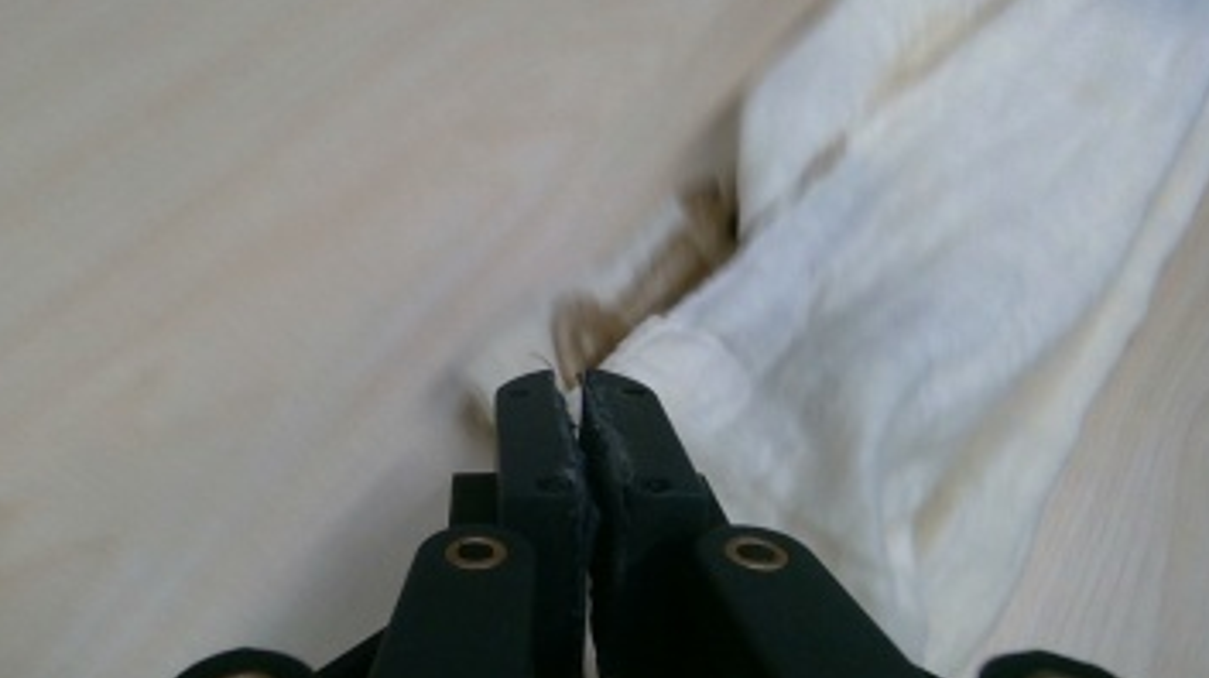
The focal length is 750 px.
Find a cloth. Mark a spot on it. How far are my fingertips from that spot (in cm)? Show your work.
Where the fingertips would meet: at (567, 436), depth ~ 11.4 cm
Cloth: at (984, 128), depth ~ 17.0 cm
Forward = object depth - fingertip depth = 17.0 - 11.4 = 5.6 cm
Right of the fingertips ~ 10.1 cm
Down from the fingertips ~ -6.7 cm
Total distance = sqrt(forward**2 + right**2 + down**2) = sqrt(5.6**2 + 10.1**2 + (-6.7)**2) = 13.4 cm
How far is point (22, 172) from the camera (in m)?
0.180
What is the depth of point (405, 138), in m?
0.184
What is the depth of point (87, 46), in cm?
19.9
